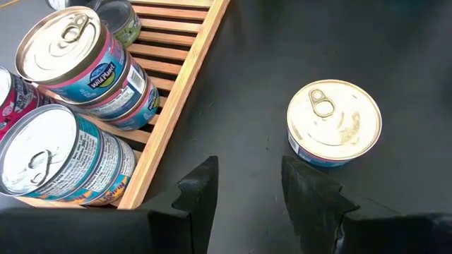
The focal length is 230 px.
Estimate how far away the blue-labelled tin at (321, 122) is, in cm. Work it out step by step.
Actual size ≈ 8.1 cm
Opposite edges: (287, 122), (381, 122)
Size in the image = 381 - 287 = 94 px
Depth = focal length * actual size / size in the image = 230 * 8.1 / 94 = 19.8 cm
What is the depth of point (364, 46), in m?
0.29
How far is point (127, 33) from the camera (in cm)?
35.4
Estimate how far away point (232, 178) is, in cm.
25.8
